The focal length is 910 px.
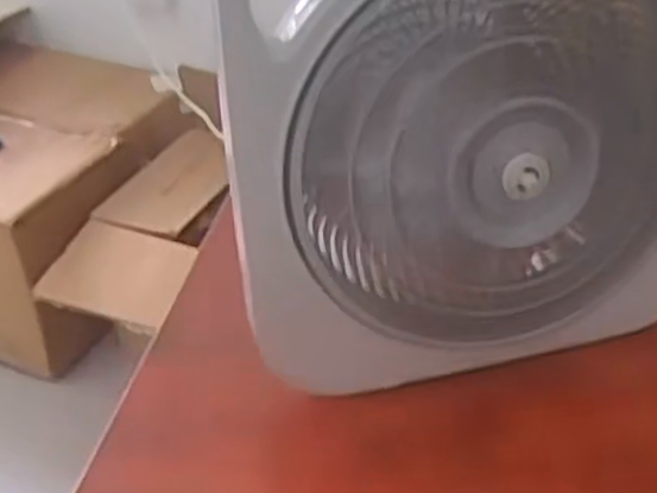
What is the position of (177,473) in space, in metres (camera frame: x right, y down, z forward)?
(-0.087, 0.137, 0.590)

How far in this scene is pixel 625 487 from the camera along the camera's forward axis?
1.857ft

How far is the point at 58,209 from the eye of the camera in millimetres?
1508

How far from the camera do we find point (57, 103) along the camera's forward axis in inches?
63.94

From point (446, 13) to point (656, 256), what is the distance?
246 mm

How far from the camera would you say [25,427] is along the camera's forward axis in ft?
5.466

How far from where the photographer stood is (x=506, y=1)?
499 millimetres

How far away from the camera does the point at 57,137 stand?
5.129ft

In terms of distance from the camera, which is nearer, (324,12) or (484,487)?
(324,12)

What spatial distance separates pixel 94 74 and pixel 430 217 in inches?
49.68

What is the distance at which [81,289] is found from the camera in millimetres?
1362

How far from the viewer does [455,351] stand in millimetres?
615

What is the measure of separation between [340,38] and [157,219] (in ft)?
3.394

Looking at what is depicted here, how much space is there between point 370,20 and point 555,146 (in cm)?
13.3

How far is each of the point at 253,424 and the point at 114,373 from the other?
1066mm

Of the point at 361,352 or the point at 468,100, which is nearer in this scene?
the point at 468,100

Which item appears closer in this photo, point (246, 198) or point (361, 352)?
point (246, 198)

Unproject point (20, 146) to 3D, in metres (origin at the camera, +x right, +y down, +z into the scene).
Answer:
(-0.471, -0.161, 1.557)

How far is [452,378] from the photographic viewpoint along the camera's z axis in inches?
24.82

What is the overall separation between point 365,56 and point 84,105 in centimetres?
119.2

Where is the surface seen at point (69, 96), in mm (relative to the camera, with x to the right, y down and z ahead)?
(-420, -254, 1633)
